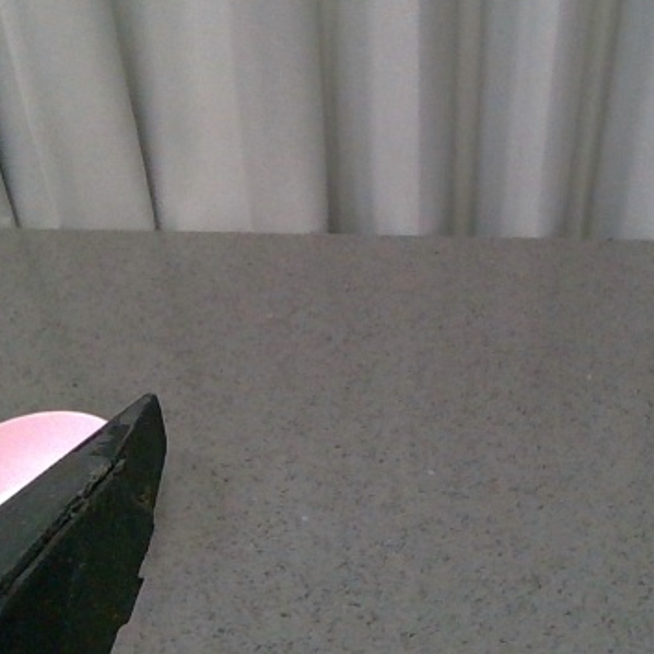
- wrist-cam end effector alignment to the plate located at <6, 456>: Left by 10 inches and down by 10 inches.
- forward reach from the gripper tips to the plate located at <6, 456>: 10 inches.
